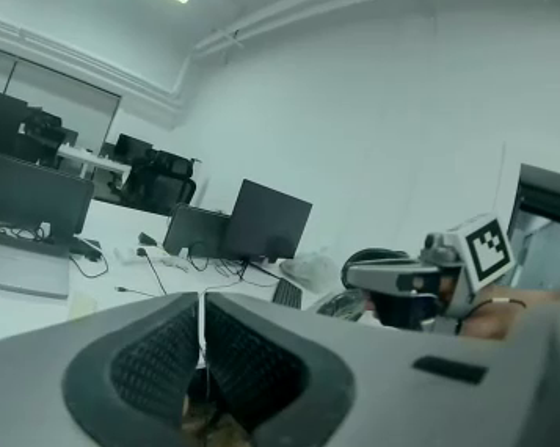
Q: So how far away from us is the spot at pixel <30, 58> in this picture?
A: 1.514 m
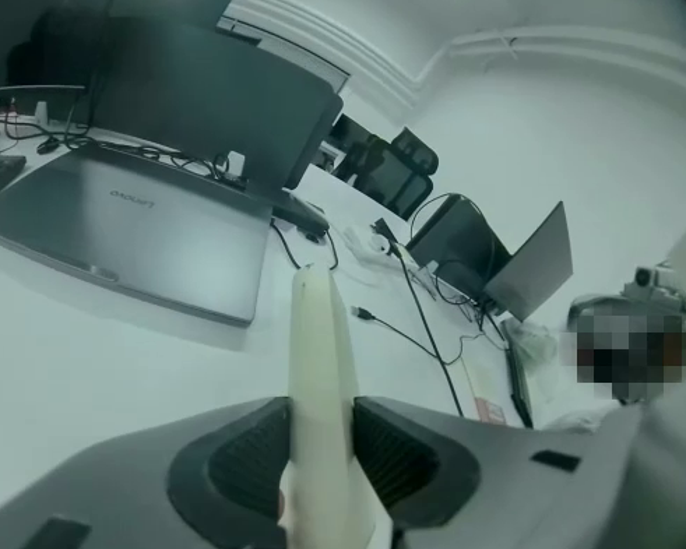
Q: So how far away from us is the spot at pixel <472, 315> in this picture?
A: 0.756 m
